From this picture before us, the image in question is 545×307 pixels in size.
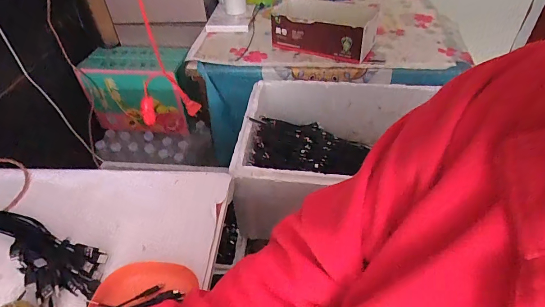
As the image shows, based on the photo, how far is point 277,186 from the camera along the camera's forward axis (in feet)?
2.122

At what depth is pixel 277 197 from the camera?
0.653 metres

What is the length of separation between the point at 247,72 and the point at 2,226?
1.931 ft

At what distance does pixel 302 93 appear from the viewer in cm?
89.2

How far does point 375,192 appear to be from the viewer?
280 millimetres

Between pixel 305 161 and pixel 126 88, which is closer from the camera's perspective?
pixel 305 161

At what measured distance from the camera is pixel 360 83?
858 millimetres

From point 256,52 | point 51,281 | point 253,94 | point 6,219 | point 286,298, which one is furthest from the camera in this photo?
point 256,52

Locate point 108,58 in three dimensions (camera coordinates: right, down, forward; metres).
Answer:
(-0.493, -0.284, 1.033)

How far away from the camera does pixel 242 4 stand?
109.5 cm

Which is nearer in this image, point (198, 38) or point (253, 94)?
point (253, 94)

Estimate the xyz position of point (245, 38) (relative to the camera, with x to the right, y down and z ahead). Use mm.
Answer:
(-78, -333, 995)

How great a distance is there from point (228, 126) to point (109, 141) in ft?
1.384

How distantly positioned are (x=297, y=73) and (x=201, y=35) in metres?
0.360

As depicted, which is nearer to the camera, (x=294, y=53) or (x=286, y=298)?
(x=286, y=298)

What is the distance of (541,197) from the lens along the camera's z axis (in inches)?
6.65

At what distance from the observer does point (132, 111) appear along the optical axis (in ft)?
3.716

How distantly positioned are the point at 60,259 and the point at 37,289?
0.044m

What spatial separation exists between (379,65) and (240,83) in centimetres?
35.7

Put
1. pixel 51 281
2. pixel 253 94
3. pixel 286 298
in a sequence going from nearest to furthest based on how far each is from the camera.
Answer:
pixel 286 298 < pixel 51 281 < pixel 253 94

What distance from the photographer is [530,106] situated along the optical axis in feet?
0.643

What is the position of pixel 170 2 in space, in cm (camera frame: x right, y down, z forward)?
(-31.3, -46.3, 105.6)

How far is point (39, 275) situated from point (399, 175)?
498 millimetres
